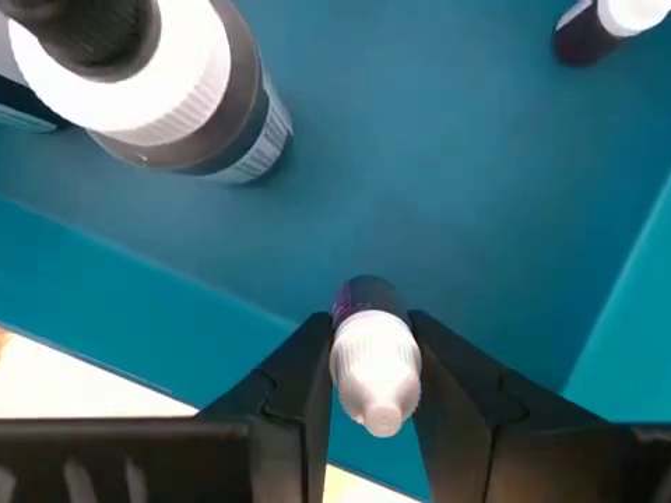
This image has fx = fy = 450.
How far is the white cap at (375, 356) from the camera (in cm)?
8.3
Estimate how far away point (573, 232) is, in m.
0.17
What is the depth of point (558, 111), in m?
0.16
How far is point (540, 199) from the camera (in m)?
0.16
